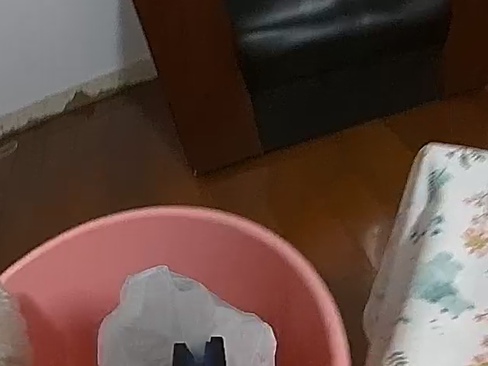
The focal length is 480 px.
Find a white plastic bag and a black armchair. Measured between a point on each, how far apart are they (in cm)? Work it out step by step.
White plastic bag: pixel (164, 310), depth: about 13.4 cm
Black armchair: pixel (302, 5), depth: about 99.1 cm
Gap across the image: about 59.8 cm
Depth gap = 99.1 - 13.4 = 85.7 cm
Distance = sqrt(gap across the image^2 + depth gap^2) = sqrt(59.8^2 + 85.7^2) = 104.5 cm
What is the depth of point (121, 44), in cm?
167.1
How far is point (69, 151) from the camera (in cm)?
152.4
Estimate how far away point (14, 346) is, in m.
0.19
